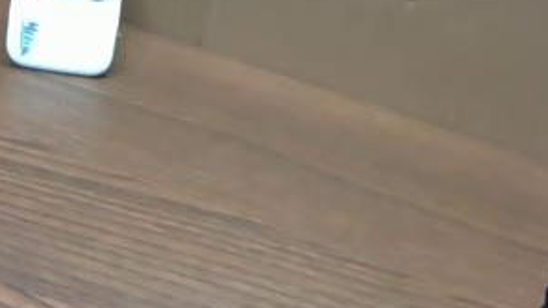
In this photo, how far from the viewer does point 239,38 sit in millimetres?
635

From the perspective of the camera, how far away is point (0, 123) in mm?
433

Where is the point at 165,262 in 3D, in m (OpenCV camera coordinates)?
(-0.064, 0.063, 0.365)

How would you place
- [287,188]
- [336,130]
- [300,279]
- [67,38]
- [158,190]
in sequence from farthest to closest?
1. [336,130]
2. [67,38]
3. [287,188]
4. [158,190]
5. [300,279]

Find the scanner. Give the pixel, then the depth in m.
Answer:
[65, 8], 0.489 m

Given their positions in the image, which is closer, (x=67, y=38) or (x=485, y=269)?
(x=485, y=269)

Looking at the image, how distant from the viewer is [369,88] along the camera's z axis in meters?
0.633

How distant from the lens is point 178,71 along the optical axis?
58.2 centimetres

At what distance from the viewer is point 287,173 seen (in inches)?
19.02

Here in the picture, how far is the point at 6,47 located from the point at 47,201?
8.62 inches

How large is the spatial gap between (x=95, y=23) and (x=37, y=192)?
6.91 inches

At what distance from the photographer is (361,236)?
43.9 cm

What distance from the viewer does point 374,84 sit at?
63.0 centimetres

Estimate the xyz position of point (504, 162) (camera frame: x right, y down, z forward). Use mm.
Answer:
(227, 7, 603)

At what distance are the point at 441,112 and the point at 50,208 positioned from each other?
41.1 centimetres

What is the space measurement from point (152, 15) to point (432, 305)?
0.416m

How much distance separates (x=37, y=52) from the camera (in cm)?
49.8

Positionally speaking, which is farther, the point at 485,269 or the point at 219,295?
the point at 485,269
